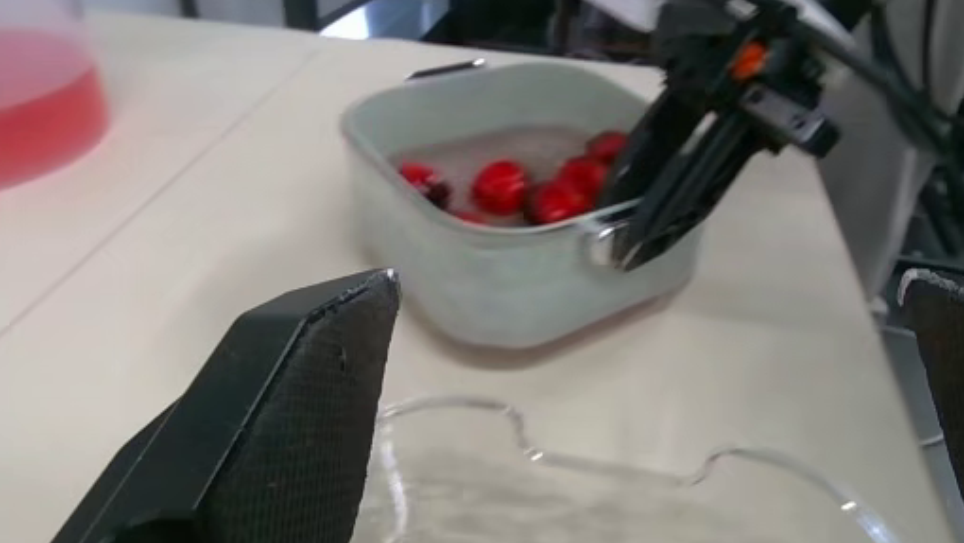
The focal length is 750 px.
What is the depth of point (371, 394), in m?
0.089
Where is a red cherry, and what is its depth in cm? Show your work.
Pixel: (498, 192)
Edge pixels: (493, 212), (507, 161)
Size in the image = sqrt((507 - 493)**2 + (212 - 161)**2) = 53 px
Real size ~ 2.9 cm
Depth = focal length * real size / size in the image = 750 * 2.9 / 53 = 41.0 cm
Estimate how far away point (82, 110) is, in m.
0.449
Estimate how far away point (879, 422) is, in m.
0.322
